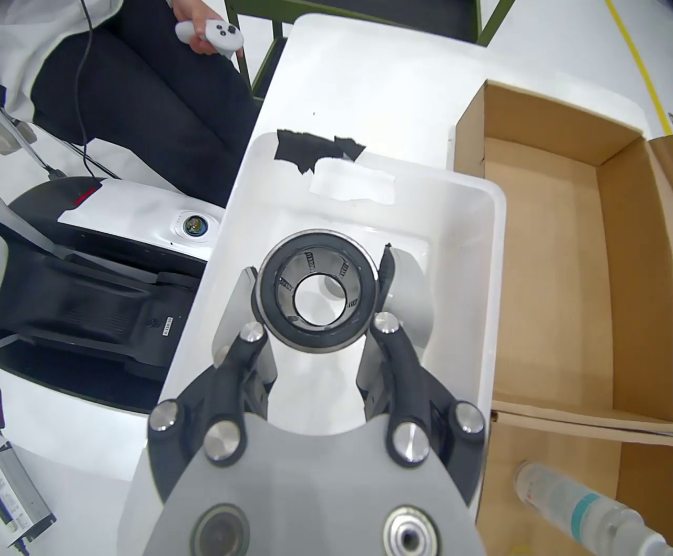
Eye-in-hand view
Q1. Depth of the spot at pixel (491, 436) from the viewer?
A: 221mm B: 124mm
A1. A

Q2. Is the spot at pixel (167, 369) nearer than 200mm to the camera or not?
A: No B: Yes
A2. A

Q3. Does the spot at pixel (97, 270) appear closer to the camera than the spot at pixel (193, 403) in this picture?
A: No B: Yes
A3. A

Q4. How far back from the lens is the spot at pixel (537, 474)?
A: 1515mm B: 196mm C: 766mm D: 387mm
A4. B

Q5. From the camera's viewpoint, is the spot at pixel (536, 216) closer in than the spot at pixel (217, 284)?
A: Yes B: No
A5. B

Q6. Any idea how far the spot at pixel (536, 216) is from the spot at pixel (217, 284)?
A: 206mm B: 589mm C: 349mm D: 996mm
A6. C

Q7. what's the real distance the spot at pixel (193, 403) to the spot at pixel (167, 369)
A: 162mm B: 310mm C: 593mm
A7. C

